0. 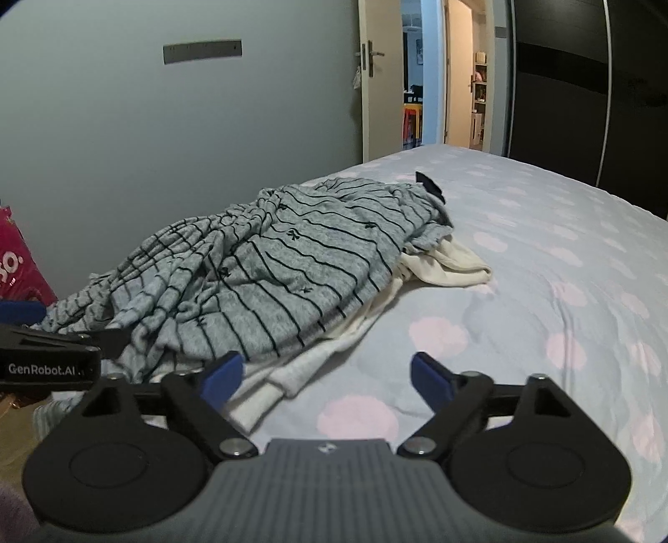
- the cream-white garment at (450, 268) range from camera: 18.3 inches.
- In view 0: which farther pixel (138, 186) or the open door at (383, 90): The open door at (383, 90).
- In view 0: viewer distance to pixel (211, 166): 57.9 inches.
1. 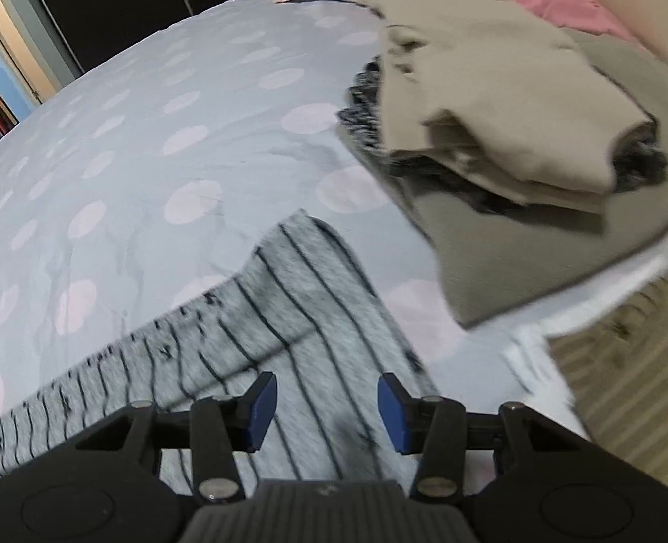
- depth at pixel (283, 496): 2.0 inches.
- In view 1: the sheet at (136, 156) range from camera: 19.0 inches.
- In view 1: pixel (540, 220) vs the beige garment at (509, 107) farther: Pixel (540, 220).
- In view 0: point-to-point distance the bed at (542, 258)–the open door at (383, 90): 76.0 inches.
